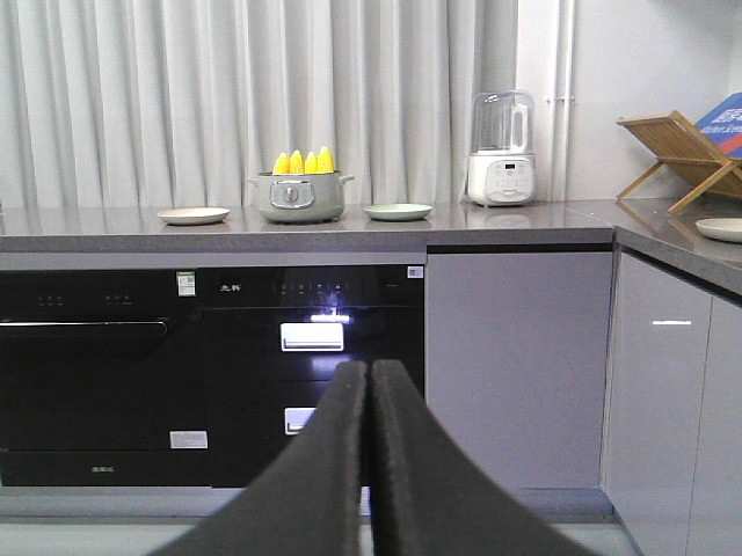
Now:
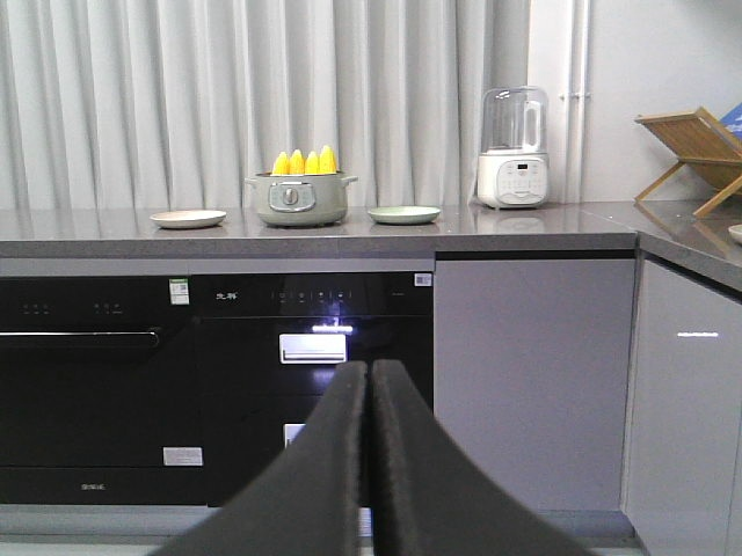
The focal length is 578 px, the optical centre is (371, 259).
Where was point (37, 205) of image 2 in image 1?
[46, 204]
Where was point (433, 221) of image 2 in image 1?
[425, 218]
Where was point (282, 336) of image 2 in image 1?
[283, 325]
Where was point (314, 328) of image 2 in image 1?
[313, 317]
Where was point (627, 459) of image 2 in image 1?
[607, 440]
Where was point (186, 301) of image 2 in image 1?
[192, 293]
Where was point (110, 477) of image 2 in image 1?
[119, 460]
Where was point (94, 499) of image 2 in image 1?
[104, 481]
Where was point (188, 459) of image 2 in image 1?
[193, 442]
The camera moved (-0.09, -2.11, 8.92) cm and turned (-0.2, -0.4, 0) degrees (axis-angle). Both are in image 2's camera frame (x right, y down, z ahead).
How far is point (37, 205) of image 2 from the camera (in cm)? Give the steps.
Match in image 1: (46, 204)
Lens distortion: small
Without the rotation = (46, 204) rotated by (0.2, 0.4, 0) degrees = (51, 202)
Disparity in x = 51 - 37 = 14 px
Pixels from centre = 51 - 371 = -320 px
Depth = (focal length · move right - pixels from centre · move ahead) / disparity = (578 · (-0.09) - (-320) · 8.92) / 14 = (-52.02 - (-2854.4)) / 14 = 2802.38 / 14 = 200.2 cm
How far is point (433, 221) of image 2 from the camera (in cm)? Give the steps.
Match in image 1: (425, 218)
Lens distortion: small
Without the rotation = (425, 218) rotated by (0.2, 0.4, 0) degrees = (429, 216)
Disparity in y = 216 - 221 = -5 px, too small to triangulate
Depth ≈ 152.1 cm
